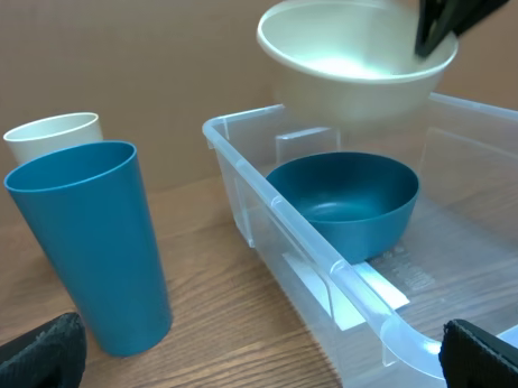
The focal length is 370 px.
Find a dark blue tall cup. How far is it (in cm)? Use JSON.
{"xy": [76, 190], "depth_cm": 22.9}
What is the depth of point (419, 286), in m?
0.342
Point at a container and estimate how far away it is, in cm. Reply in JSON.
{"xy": [505, 259], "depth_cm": 36.3}
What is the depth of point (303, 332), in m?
0.316
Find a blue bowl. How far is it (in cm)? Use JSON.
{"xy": [350, 190], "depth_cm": 46.4}
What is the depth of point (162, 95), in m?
0.545
